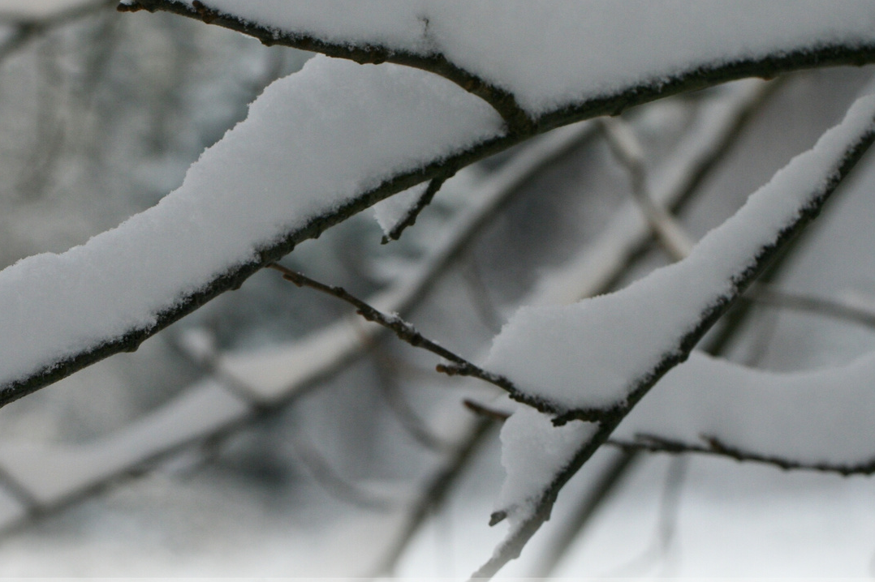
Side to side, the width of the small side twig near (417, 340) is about 0.5cm.
